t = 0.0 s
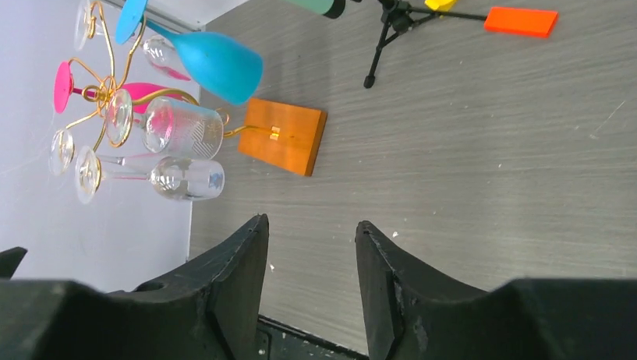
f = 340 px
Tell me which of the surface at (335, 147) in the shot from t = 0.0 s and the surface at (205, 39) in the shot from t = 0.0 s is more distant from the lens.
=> the surface at (335, 147) in the shot from t = 0.0 s
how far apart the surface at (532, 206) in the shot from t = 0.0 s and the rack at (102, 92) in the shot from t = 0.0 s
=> 550 millimeters
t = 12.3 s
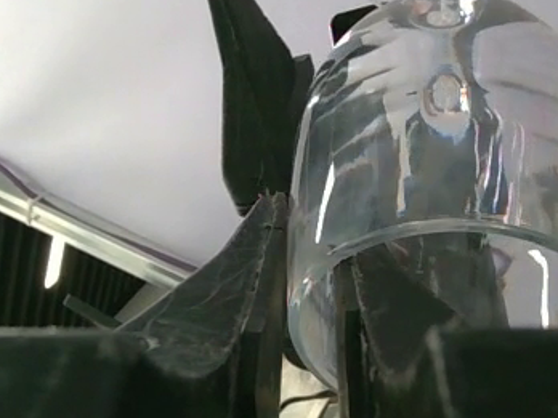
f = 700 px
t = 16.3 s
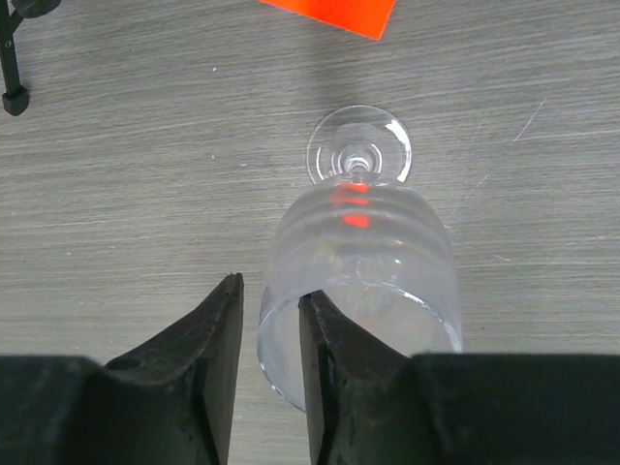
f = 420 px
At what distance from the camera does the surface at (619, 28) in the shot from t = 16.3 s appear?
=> 230 millimeters
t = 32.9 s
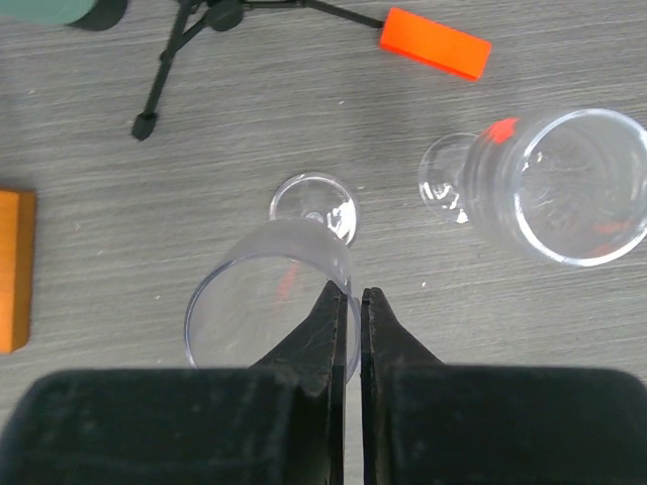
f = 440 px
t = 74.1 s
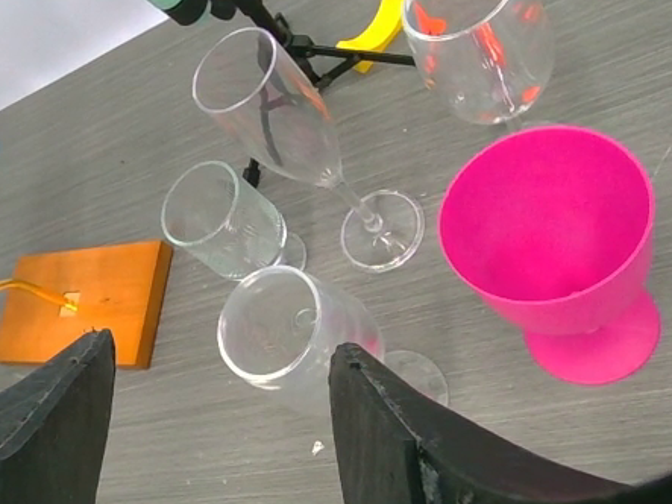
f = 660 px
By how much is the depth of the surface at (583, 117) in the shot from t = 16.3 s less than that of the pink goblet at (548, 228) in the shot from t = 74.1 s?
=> 108 millimeters
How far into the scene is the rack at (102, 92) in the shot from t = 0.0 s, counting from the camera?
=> 431 millimeters
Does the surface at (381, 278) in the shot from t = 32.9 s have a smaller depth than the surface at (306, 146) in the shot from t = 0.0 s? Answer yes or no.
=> yes
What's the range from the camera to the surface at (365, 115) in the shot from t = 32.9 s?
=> 323 millimeters
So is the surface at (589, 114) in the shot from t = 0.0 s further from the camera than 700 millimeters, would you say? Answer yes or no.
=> no
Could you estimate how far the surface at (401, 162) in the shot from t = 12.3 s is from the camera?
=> 125 millimeters
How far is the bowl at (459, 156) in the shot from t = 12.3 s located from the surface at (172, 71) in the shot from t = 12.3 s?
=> 608 millimeters
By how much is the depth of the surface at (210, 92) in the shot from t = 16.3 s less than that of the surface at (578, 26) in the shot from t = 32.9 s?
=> 43 millimeters
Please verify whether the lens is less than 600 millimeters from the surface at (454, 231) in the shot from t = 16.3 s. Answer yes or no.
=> yes
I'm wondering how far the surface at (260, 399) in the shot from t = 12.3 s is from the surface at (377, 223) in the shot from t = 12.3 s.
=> 40 millimeters
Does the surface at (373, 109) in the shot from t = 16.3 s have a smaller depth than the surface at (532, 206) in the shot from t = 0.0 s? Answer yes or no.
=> yes
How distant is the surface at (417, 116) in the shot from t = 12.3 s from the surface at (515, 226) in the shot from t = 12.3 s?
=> 29 millimeters
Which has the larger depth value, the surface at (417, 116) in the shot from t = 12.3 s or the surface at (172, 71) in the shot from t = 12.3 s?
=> the surface at (172, 71) in the shot from t = 12.3 s
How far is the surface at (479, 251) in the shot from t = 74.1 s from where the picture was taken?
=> 342 millimeters
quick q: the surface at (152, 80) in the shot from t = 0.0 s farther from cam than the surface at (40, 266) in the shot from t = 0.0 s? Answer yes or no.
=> yes
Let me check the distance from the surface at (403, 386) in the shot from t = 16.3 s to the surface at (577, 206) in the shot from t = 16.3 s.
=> 288 millimeters
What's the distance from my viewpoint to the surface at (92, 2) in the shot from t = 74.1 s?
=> 757 millimeters
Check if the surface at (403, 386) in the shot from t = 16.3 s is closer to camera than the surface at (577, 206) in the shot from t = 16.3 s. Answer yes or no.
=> yes
